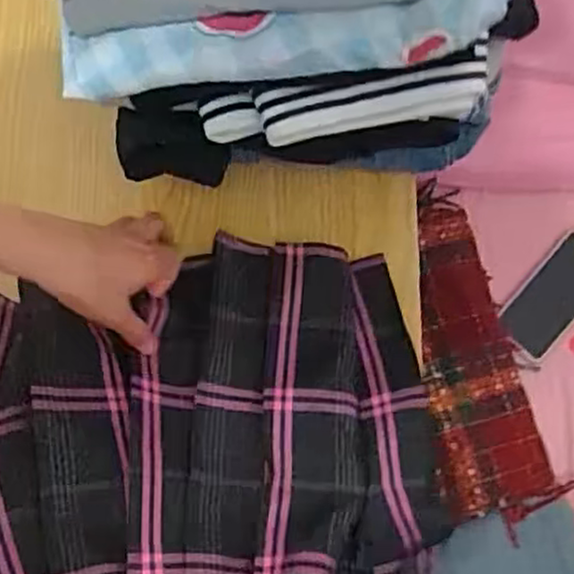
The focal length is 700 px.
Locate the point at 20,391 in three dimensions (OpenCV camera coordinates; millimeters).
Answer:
(-185, 73, 477)

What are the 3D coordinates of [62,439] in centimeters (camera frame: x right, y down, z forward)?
(-15.2, 10.4, 46.2)

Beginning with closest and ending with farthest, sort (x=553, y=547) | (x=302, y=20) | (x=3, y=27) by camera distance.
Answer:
(x=302, y=20), (x=3, y=27), (x=553, y=547)

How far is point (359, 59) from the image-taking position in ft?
1.404

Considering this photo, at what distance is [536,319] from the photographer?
0.885m

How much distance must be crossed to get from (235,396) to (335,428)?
76 mm

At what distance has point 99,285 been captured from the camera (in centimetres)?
43.9

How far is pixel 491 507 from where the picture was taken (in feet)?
2.466

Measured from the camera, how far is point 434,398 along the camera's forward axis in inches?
30.66

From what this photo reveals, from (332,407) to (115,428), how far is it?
0.501ft

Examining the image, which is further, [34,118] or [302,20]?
[34,118]

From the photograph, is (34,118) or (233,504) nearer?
(233,504)

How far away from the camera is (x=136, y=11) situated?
433 millimetres

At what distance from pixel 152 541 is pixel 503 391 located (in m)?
0.480

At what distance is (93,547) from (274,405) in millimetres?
158

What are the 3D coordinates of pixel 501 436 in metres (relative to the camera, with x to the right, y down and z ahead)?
(0.237, 0.167, 0.766)

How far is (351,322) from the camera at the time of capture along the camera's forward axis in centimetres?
53.7

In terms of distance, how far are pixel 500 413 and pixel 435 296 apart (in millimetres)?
151

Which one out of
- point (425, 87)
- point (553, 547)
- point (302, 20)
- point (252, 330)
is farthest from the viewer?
point (553, 547)

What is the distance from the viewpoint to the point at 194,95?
45.3 cm

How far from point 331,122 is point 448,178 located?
0.458 m

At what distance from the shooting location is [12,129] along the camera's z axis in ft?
2.468
